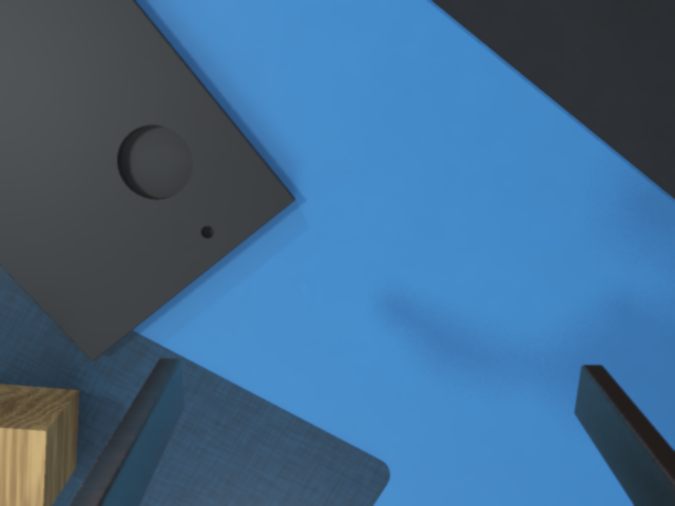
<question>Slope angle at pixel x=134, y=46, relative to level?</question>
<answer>0°</answer>
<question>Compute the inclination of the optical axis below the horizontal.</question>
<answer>78°</answer>
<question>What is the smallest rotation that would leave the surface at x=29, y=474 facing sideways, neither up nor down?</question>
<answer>90°</answer>
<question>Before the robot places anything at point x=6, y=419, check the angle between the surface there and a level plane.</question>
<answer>90°</answer>
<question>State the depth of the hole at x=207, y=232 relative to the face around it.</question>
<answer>7 millimeters</answer>
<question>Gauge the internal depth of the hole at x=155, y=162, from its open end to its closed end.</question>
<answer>7 millimeters</answer>
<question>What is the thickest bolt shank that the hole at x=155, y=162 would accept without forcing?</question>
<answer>33 millimeters</answer>
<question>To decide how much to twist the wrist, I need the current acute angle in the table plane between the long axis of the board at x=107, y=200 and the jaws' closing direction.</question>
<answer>51°</answer>
